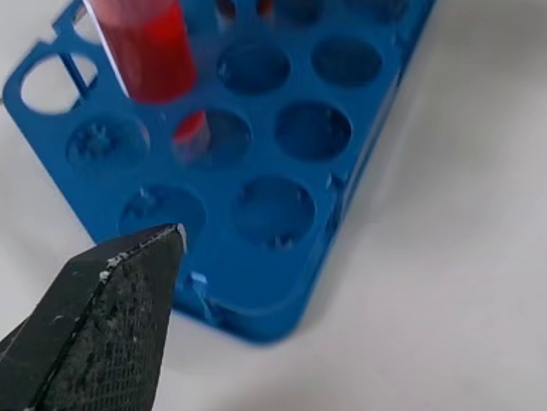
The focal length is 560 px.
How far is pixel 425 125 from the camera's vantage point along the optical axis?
0.248 metres

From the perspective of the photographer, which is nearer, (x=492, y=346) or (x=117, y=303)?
(x=117, y=303)

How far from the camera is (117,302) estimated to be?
0.242ft

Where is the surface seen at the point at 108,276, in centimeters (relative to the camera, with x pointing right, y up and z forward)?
(-2.1, -0.9, 7.3)

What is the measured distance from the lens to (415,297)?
0.698ft

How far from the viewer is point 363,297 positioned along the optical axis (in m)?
0.214

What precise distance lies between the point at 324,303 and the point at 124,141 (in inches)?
3.72

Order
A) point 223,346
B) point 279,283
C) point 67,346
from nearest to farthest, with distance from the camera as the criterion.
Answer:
point 67,346, point 279,283, point 223,346

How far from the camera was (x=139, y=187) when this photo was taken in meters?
0.188

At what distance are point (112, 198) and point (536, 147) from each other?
0.178m

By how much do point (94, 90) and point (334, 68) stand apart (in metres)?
0.088

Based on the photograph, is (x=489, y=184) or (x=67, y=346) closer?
(x=67, y=346)

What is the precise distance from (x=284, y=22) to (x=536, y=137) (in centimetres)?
12.2

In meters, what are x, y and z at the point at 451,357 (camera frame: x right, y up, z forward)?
(0.065, -0.056, 0.201)

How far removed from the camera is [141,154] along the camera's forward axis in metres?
0.200

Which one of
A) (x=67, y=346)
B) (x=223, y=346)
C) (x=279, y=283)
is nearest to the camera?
(x=67, y=346)

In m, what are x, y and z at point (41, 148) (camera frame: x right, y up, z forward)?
(-0.079, 0.020, 0.200)

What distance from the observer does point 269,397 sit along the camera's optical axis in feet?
0.655

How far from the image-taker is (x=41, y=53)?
21.2 cm

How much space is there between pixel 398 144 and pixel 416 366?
3.79 inches

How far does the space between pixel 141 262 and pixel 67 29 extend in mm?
163

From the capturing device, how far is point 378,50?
209 millimetres

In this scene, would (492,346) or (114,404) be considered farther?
(492,346)
